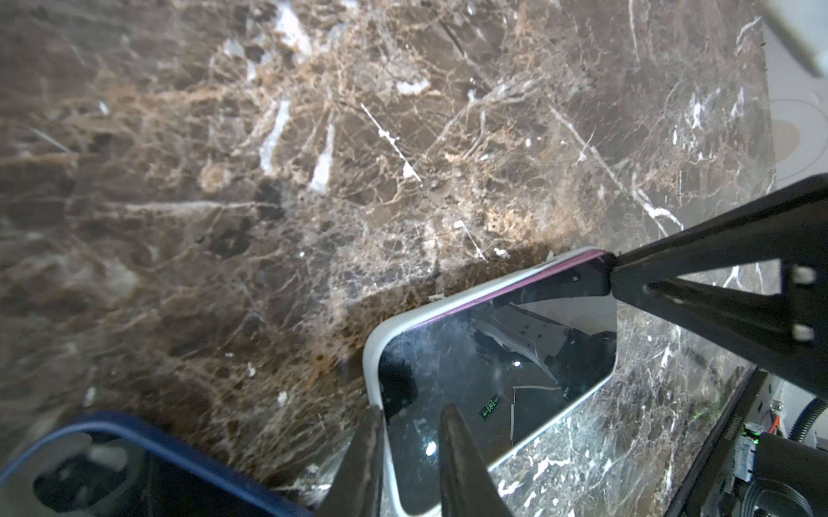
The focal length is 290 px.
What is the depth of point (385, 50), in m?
0.11
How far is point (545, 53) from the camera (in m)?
0.15
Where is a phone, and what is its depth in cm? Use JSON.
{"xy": [507, 349], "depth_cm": 12.6}
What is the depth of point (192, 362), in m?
0.09
